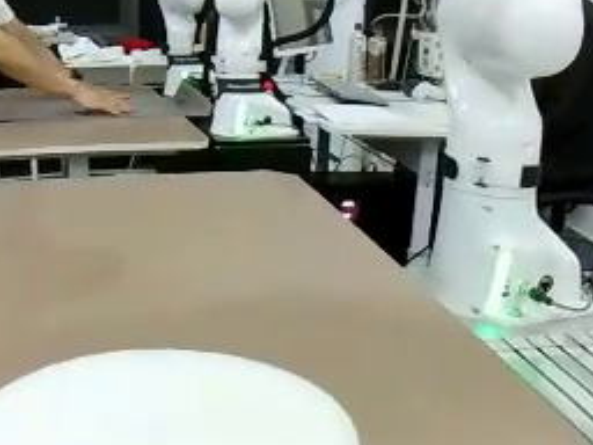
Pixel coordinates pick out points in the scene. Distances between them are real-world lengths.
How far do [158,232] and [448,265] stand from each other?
36.0cm

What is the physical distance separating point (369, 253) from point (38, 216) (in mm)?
352

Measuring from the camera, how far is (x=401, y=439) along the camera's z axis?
1.450 ft

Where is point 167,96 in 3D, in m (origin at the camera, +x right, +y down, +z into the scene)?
(-0.402, -0.409, 2.649)

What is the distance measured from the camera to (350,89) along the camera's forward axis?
2.699 m

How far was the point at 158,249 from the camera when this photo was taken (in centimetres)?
75.1

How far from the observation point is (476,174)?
3.065ft

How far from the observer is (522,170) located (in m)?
0.936

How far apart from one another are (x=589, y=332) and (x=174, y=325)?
1.926 feet

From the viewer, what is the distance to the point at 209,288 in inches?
25.87

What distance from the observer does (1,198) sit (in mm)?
924

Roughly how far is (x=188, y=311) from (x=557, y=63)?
0.482m

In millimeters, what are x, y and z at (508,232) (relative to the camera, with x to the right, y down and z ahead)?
(244, 7, 945)

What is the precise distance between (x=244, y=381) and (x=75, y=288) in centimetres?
55.0

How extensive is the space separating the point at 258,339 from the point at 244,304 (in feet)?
0.219

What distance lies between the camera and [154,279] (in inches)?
26.32

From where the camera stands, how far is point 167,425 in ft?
0.353

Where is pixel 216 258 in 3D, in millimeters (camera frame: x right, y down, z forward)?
(-69, 31, 728)
